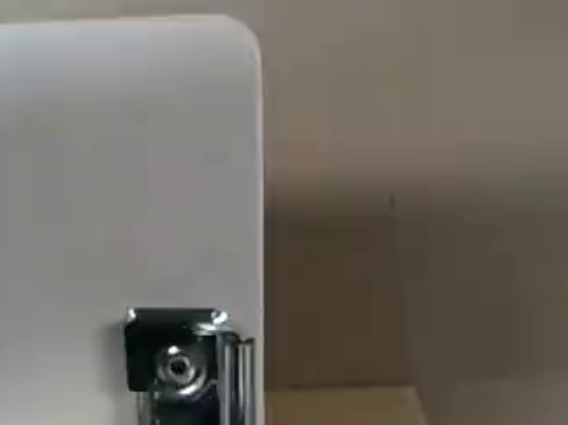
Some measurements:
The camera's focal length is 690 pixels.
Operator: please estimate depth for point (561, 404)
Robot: 61.5cm.
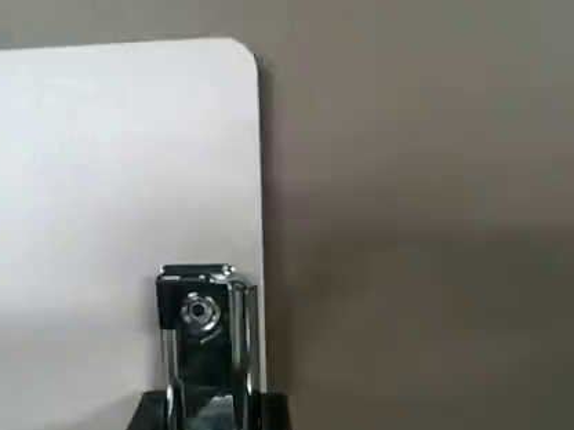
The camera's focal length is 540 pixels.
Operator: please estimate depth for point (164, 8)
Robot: 15.8cm.
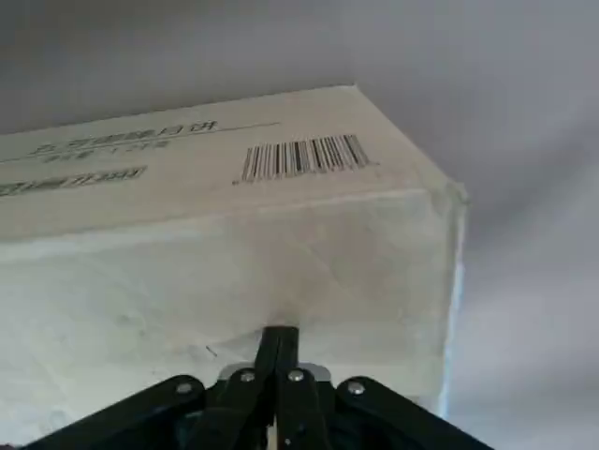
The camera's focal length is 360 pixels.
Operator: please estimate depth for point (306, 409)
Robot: 8.8cm.
